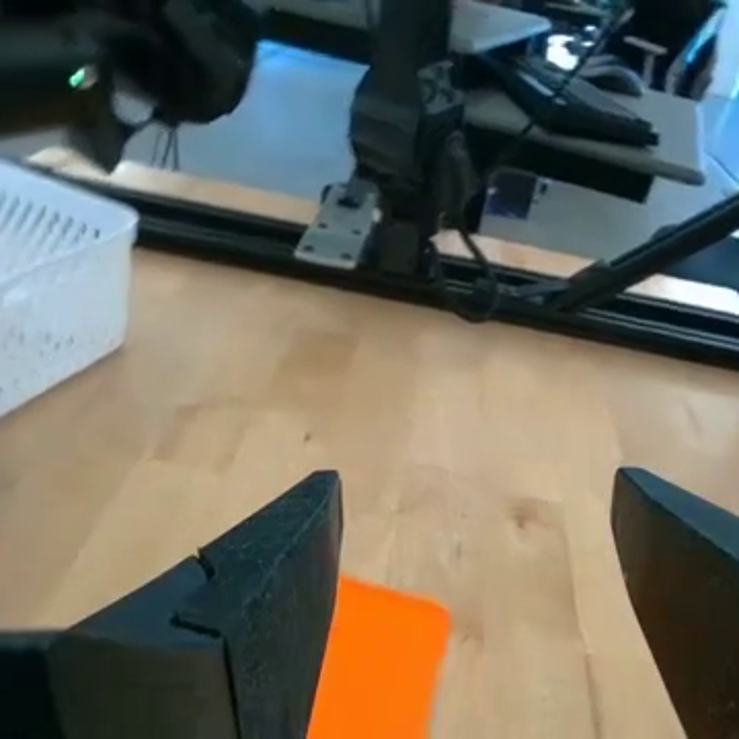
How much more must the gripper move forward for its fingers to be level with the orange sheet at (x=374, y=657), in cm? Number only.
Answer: 12.6
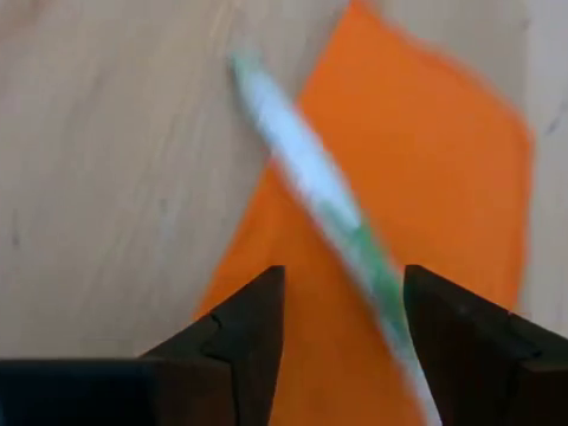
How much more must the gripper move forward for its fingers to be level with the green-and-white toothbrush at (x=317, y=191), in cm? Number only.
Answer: 2.2
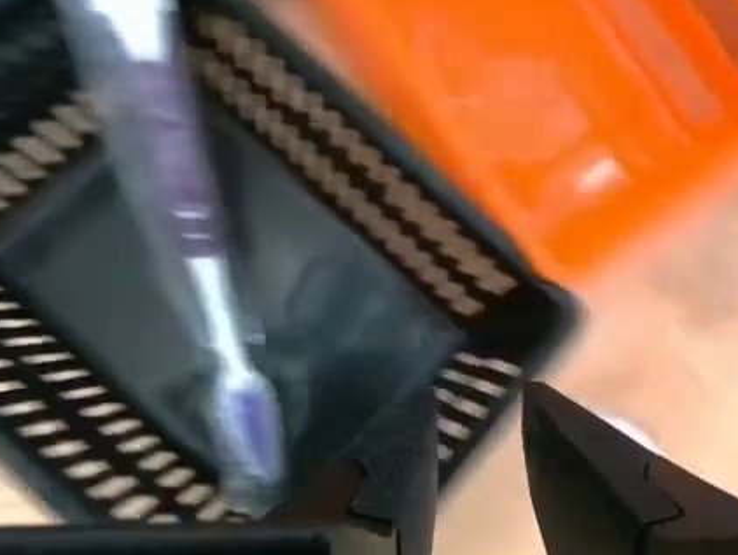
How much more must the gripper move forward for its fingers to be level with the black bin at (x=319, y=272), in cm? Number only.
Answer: 7.6
